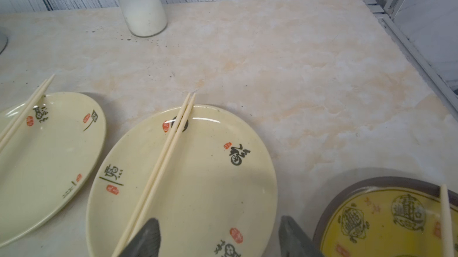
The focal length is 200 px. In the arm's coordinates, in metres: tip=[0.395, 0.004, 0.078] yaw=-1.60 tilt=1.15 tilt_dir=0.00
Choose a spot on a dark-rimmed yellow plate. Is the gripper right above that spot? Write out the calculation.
Dark-rimmed yellow plate: pixel (375, 239)
Spot straight below the gripper: (227, 242)
Error right in the picture ≈ 0.104 m
Error up in the picture ≈ 0.001 m
Picture right, in the arm's axes = (cos(yaw), sin(yaw)) = (cos(-1.60), sin(-1.60)) = (-0.029, -1.000)
Picture up, in the arm's axes = (-sin(yaw), cos(yaw)) = (1.000, -0.029)
Move = error right × picture right + error up × picture up = 0.104 × (-0.029, -1.000) + 0.001 × (1.000, -0.029) = (-0.002, -0.104) m
New position = tip + move = (0.395, 0.004) + (-0.002, -0.104) = (0.393, -0.100) m
Distance to move = √((-0.002)² + (-0.104)²) = 0.104 m
Lined up (within 0.02 m)? 0.104 ≥ 0.02, so no
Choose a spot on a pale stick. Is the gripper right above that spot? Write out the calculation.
Pale stick: pixel (445, 226)
Spot straight below the gripper: (227, 242)
Error right in the picture ≈ 0.143 m
Error up in the picture ≈ 0.006 m
Picture right, in the arm's axes = (cos(yaw), sin(yaw)) = (cos(-1.60), sin(-1.60)) = (-0.029, -1.000)
Picture up, in the arm's axes = (-sin(yaw), cos(yaw)) = (1.000, -0.029)
Move = error right × picture right + error up × picture up = 0.143 × (-0.029, -1.000) + 0.006 × (1.000, -0.029) = (0.002, -0.143) m
New position = tip + move = (0.395, 0.004) + (0.002, -0.143) = (0.397, -0.139) m
Distance to move = √(0.002² + (-0.143)²) = 0.143 m
Lined up (within 0.02 m)? 0.143 ≥ 0.02, so no
